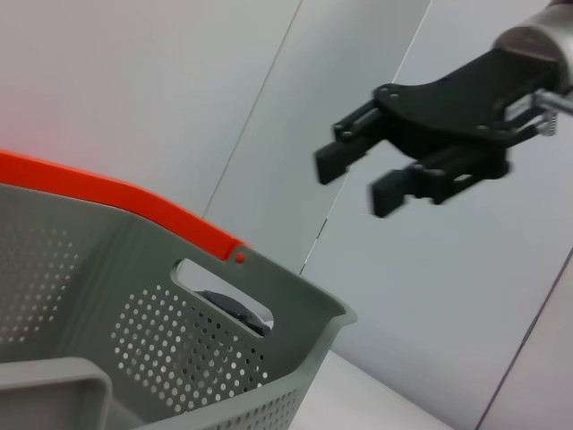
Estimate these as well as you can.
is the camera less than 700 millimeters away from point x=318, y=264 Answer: no
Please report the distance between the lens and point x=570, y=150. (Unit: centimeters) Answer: 84.5 centimeters
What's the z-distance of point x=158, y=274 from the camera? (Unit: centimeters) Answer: 50.4 centimeters
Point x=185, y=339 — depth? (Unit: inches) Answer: 19.2 inches
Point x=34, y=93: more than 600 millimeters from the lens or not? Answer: no
